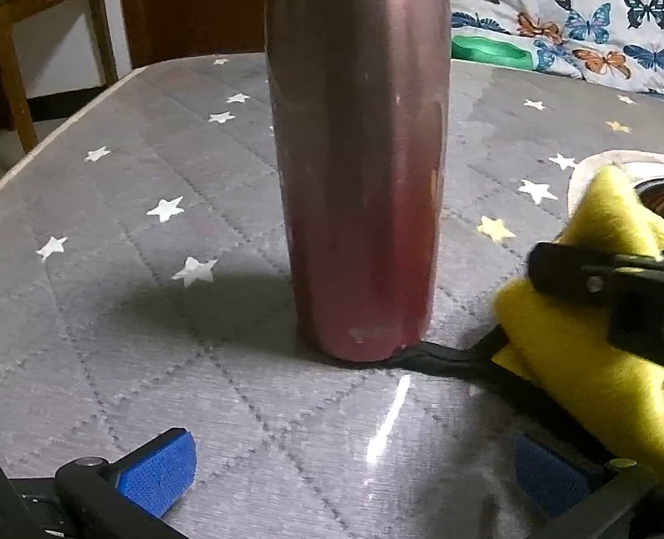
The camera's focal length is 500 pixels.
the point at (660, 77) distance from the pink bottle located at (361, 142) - 192.5 centimetres
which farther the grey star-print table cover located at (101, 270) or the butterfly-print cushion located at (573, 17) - the butterfly-print cushion
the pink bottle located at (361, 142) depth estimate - 13.9 centimetres
